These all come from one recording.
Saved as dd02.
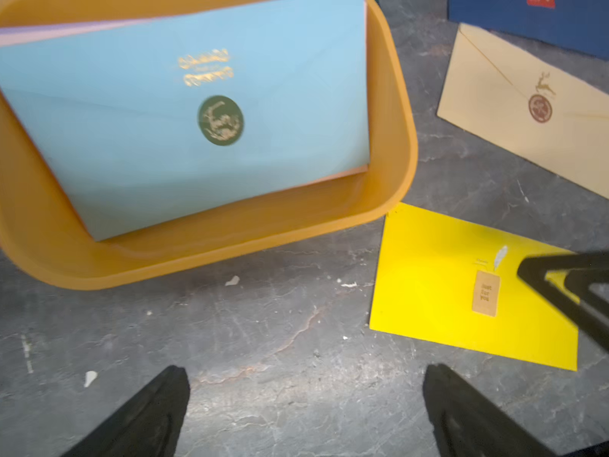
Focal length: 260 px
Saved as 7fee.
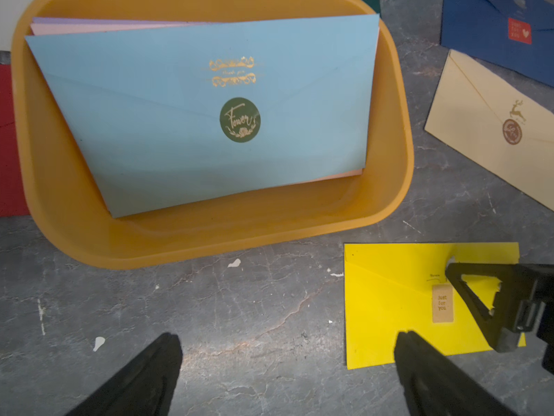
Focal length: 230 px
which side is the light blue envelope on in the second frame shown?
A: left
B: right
A
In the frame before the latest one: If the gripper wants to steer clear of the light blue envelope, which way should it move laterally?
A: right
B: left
A
